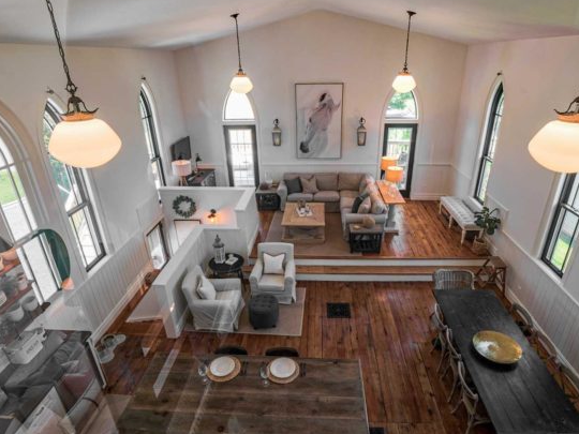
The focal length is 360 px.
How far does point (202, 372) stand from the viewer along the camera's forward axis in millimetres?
3349

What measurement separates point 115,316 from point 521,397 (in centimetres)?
522

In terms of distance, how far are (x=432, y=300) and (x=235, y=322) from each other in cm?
306

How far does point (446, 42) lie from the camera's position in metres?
7.65

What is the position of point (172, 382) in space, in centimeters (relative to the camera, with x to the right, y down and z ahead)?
(-105, 150, 329)

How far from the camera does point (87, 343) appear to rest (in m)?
4.08

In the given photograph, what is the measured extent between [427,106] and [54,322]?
7963 mm

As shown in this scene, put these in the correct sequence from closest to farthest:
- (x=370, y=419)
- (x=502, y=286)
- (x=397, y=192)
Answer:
(x=370, y=419) → (x=502, y=286) → (x=397, y=192)

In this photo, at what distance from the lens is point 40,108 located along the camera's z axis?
4328 mm

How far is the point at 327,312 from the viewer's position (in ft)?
17.8

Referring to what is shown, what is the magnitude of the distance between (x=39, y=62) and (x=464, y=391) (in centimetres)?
576

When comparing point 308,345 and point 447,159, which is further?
point 447,159

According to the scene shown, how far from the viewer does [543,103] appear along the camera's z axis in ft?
15.6

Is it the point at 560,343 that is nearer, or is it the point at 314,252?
the point at 560,343

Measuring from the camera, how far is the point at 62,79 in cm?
465

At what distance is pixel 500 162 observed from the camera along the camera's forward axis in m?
5.94

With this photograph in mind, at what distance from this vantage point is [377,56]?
7.90 meters

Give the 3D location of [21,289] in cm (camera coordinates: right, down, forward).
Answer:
(-267, 74, 373)

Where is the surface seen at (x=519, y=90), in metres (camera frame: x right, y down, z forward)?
(3.54, -1.93, 5.39)

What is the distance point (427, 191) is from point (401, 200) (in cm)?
228

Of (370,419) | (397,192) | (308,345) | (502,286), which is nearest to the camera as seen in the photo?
(370,419)

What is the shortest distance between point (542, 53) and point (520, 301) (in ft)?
11.5

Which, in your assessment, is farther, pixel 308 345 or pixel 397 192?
pixel 397 192
